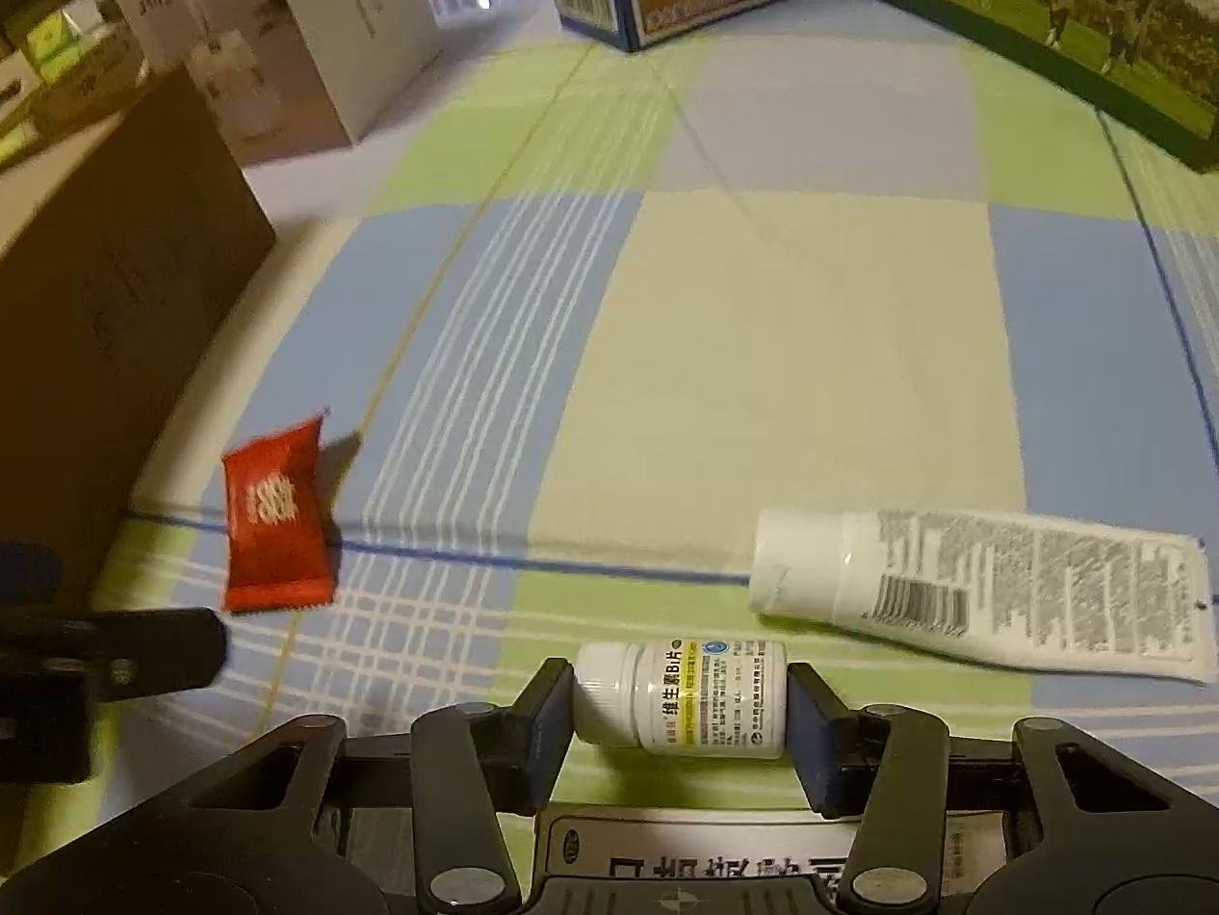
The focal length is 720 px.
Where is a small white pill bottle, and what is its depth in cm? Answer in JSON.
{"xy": [697, 697], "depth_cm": 13.0}
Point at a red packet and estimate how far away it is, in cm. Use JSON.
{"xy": [280, 562], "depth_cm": 20.7}
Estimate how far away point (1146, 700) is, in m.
0.159
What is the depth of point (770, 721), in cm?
12.8
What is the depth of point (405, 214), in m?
0.306
